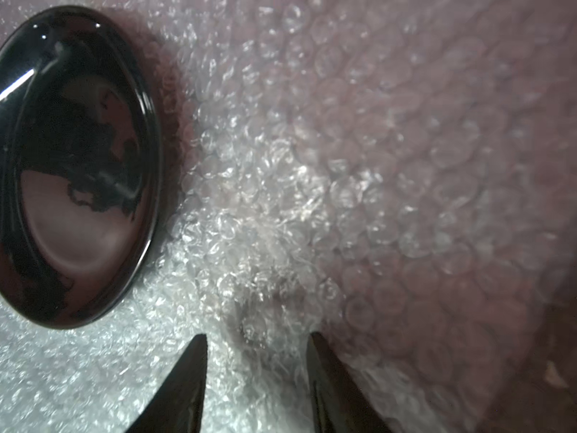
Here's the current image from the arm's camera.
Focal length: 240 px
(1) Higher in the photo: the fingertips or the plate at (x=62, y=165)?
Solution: the plate at (x=62, y=165)
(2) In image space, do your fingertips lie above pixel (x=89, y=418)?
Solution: yes
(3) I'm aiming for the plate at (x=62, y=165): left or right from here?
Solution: left
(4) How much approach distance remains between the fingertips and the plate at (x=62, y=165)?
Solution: 73 millimetres
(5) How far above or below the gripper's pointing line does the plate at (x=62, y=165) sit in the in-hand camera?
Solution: up by 48 millimetres
